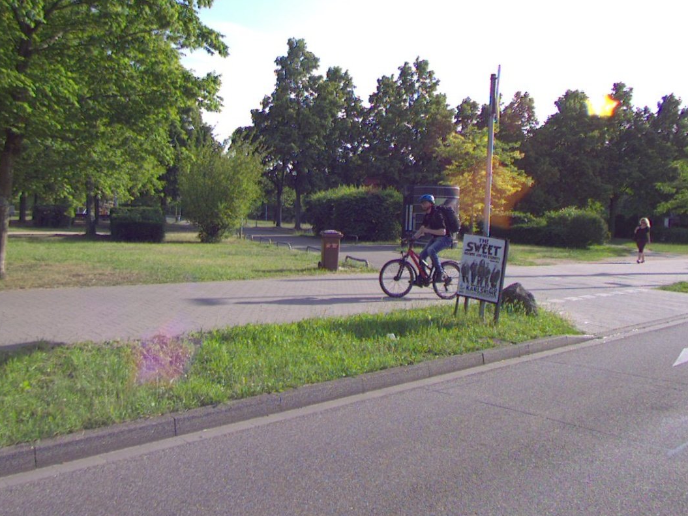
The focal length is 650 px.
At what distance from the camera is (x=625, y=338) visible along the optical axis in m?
9.46

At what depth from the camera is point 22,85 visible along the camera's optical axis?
896cm

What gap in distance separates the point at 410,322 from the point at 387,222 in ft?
79.7

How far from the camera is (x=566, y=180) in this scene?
5591cm

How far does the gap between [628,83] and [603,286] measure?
49544 millimetres

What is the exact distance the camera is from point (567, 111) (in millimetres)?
55563

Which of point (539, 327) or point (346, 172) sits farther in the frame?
point (346, 172)

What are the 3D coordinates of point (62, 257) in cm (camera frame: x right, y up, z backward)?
(-713, 0, -1581)

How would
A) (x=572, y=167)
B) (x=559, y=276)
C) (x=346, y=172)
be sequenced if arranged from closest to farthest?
(x=559, y=276), (x=346, y=172), (x=572, y=167)

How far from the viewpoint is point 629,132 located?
56.9m

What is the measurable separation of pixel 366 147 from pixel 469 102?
9.38 metres

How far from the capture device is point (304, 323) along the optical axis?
7.91 m

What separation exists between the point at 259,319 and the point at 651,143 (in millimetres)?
56383

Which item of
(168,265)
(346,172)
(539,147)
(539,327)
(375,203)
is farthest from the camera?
(539,147)

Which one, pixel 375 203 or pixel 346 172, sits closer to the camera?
pixel 375 203

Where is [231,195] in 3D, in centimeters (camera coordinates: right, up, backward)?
(-493, 265, -2791)

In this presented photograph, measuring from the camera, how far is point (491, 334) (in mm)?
8327

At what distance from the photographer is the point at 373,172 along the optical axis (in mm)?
52434

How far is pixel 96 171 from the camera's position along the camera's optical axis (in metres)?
11.0

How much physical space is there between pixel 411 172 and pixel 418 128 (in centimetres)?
448

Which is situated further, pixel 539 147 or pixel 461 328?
pixel 539 147

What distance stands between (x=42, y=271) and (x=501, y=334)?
8568 millimetres

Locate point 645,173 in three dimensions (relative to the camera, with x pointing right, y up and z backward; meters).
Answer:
(23.87, 6.59, -54.28)
